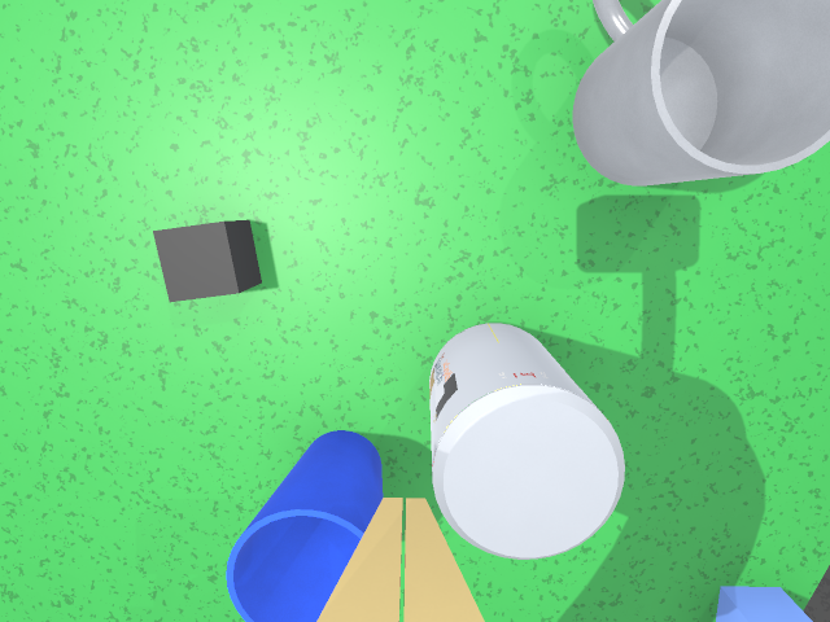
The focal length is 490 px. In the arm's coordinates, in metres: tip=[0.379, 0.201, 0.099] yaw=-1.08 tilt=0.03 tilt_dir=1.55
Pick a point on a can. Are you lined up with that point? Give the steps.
Can: pixel (518, 446)
Where the gripper would land: (413, 364)
Offset right in the picture ≈ 0.041 m
Offset up in the picture ≈ 0.005 m (measured in the arm's xy plane; from this camera angle, the point appears below the landing spot)
Picture right, in the arm's axes = (cos(yaw), sin(yaw)) = (cos(-1.08), sin(-1.08)) = (0.471, -0.882)
Picture up, in the arm's axes = (-sin(yaw), cos(yaw)) = (0.882, 0.471)
Move = offset right × picture right + offset up × picture up = 0.041 × (0.471, -0.882) + 0.005 × (0.882, 0.471) = (0.024, -0.034) m
New position = tip + move = (0.379, 0.201) + (0.024, -0.034) = (0.403, 0.167) m
Distance to move = √(0.024² + (-0.034)²) = 0.042 m
Lined up (within 0.02 m)? 0.042 ≥ 0.02, so no
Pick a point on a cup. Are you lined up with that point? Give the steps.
Cup: pixel (306, 547)
Where the gripper would land: (413, 364)
Offset right in the picture ≈ -0.055 m
Offset up in the picture ≈ -0.090 m
Picture right, in the arm's axes = (cos(yaw), sin(yaw)) = (cos(-1.08), sin(-1.08)) = (0.471, -0.882)
Picture up, in the arm's axes = (-sin(yaw), cos(yaw)) = (0.882, 0.471)
Move = offset right × picture right + offset up × picture up = -0.055 × (0.471, -0.882) + (-0.090) × (0.882, 0.471) = (-0.105, 0.006) m
New position = tip + move = (0.379, 0.201) + (-0.105, 0.006) = (0.274, 0.207) m
Distance to move = √((-0.105)² + 0.006²) = 0.105 m
Lined up (within 0.02 m)? 0.105 ≥ 0.02, so no
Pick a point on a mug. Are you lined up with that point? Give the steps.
Mug: pixel (712, 90)
Where the gripper would land: (413, 364)
Offset right in the picture ≈ 0.152 m
Offset up in the picture ≈ 0.156 m
Picture right, in the arm's axes = (cos(yaw), sin(yaw)) = (cos(-1.08), sin(-1.08)) = (0.471, -0.882)
Picture up, in the arm's axes = (-sin(yaw), cos(yaw)) = (0.882, 0.471)
Move = offset right × picture right + offset up × picture up = 0.152 × (0.471, -0.882) + 0.156 × (0.882, 0.471) = (0.209, -0.061) m
New position = tip + move = (0.379, 0.201) + (0.209, -0.061) = (0.588, 0.140) m
Distance to move = √(0.209² + (-0.061)²) = 0.218 m
Lined up (within 0.02 m)? 0.218 ≥ 0.02, so no
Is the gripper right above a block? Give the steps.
Block: pixel (208, 259)
Where the gripper would land: (413, 364)
Offset right in the picture ≈ -0.103 m
Offset up in the picture ≈ 0.063 m
Picture right, in the arm's axes = (cos(yaw), sin(yaw)) = (cos(-1.08), sin(-1.08)) = (0.471, -0.882)
Picture up, in the arm's axes = (-sin(yaw), cos(yaw)) = (0.882, 0.471)
Move = offset right × picture right + offset up × picture up = -0.103 × (0.471, -0.882) + 0.063 × (0.882, 0.471) = (0.007, 0.121) m
New position = tip + move = (0.379, 0.201) + (0.007, 0.121) = (0.386, 0.322) m
Distance to move = √(0.007² + 0.121²) = 0.121 m
Lined up (within 0.02 m)? 0.121 ≥ 0.02, so no
